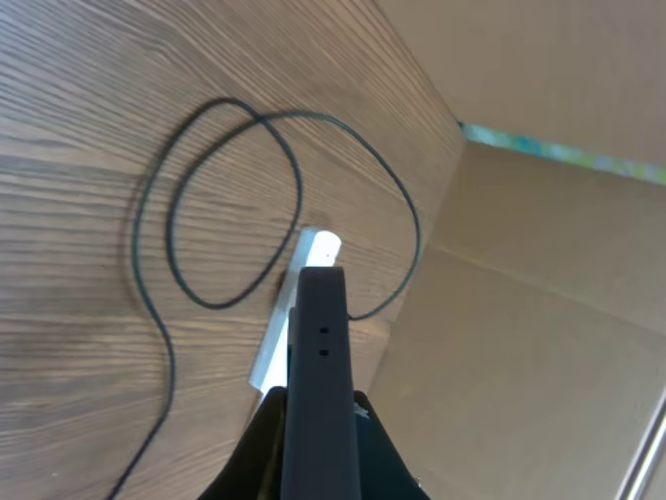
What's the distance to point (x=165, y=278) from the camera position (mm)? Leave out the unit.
392
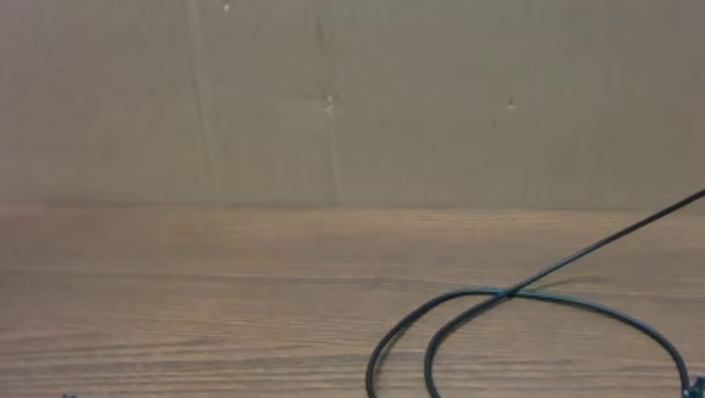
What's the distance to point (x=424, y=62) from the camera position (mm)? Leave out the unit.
588
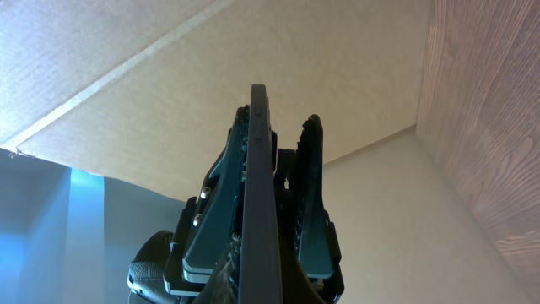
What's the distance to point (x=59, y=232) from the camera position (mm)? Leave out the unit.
2220
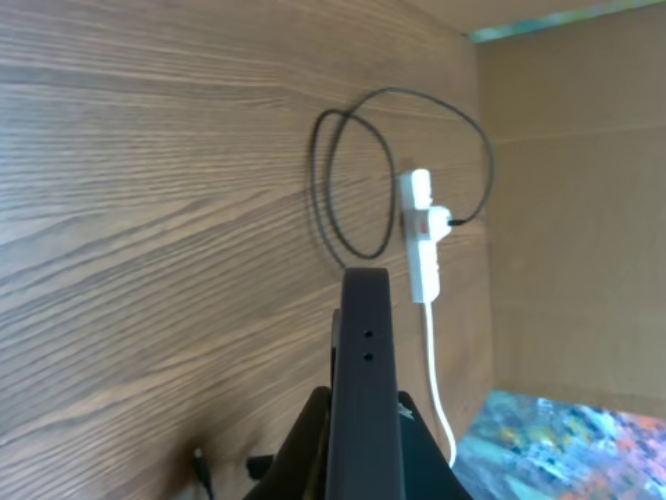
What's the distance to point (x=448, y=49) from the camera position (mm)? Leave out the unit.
826
